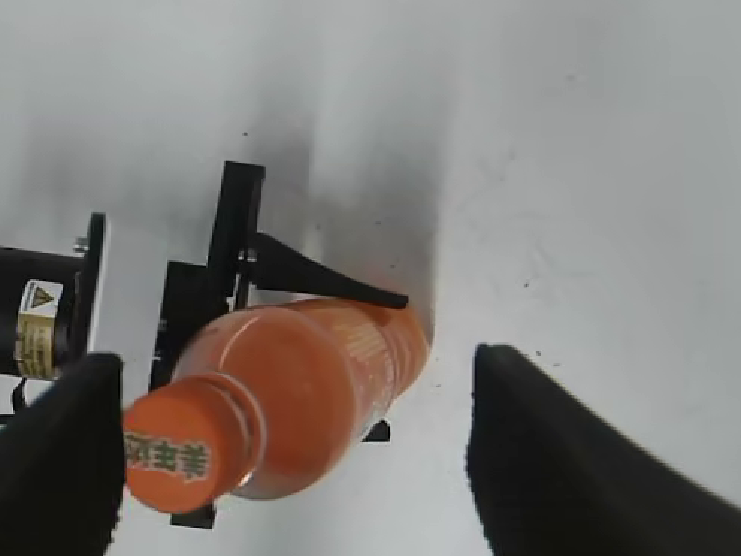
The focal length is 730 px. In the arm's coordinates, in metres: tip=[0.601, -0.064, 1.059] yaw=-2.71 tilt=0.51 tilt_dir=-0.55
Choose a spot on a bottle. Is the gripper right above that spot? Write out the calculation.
Bottle: pixel (317, 371)
Spot straight below the gripper: (444, 297)
Offset right in the image ~ -0.019 m
Offset up in the image ~ -0.009 m
Image right, in the arm's axes = (cos(yaw), sin(yaw)) = (cos(-2.71), sin(-2.71)) = (-0.908, -0.418)
Image up, in the arm's axes = (-sin(yaw), cos(yaw)) = (0.418, -0.908)
Move = offset right * image right + offset up * image up = -0.019 * (-0.908, -0.418) + (-0.009) * (0.418, -0.908) = (0.013, 0.016) m
Target = tip + move = (0.601, -0.064) + (0.013, 0.016) = (0.614, -0.048) m
Distance to move = sqrt(0.013**2 + 0.016**2) = 0.021 m
Lined up (within 0.02 m)? 0.021 >= 0.02, so no
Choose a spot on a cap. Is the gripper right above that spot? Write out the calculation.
Cap: pixel (180, 450)
Spot straight below the gripper: (444, 297)
Offset right in the image ~ -0.039 m
Offset up in the image ~ -0.020 m
Image right, in the arm's axes = (cos(yaw), sin(yaw)) = (cos(-2.71), sin(-2.71)) = (-0.908, -0.418)
Image up, in the arm's axes = (-sin(yaw), cos(yaw)) = (0.418, -0.908)
Move = offset right * image right + offset up * image up = -0.039 * (-0.908, -0.418) + (-0.020) * (0.418, -0.908) = (0.027, 0.034) m
Target = tip + move = (0.601, -0.064) + (0.027, 0.034) = (0.628, -0.030) m
Distance to move = sqrt(0.027**2 + 0.034**2) = 0.043 m
Lined up (within 0.02 m)? 0.043 >= 0.02, so no
